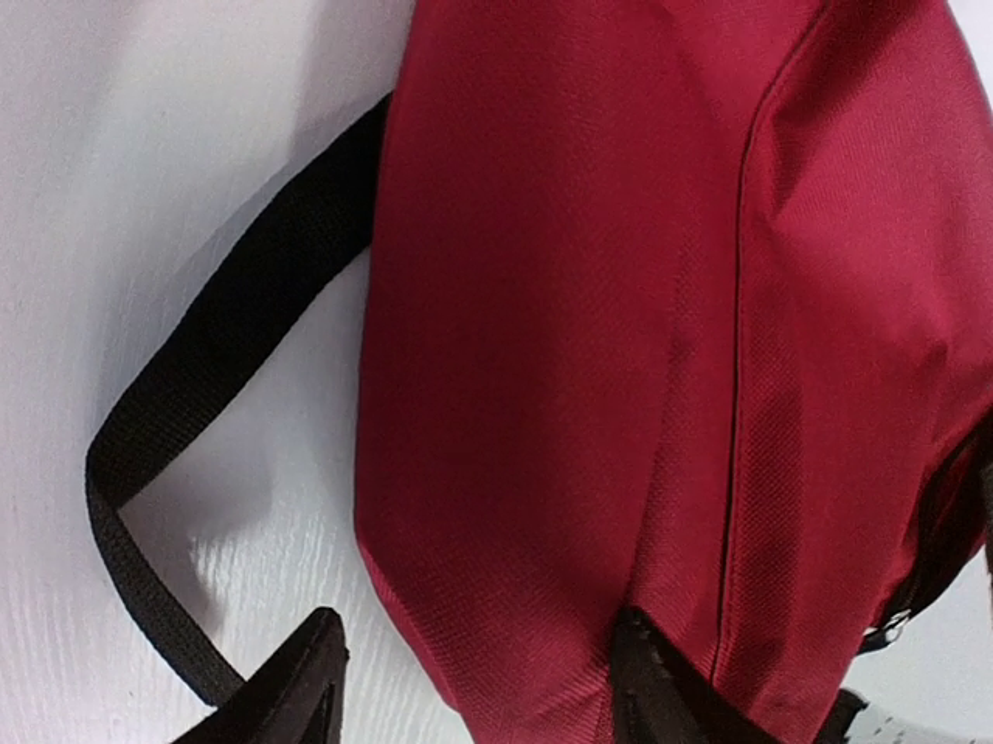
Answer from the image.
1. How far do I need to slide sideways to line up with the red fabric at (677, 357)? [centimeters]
Right: 3.9 cm
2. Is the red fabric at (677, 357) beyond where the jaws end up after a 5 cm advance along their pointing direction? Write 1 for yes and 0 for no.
0
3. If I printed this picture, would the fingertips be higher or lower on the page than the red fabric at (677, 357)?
Lower
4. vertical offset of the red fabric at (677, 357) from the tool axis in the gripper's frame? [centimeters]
Up: 4.4 cm
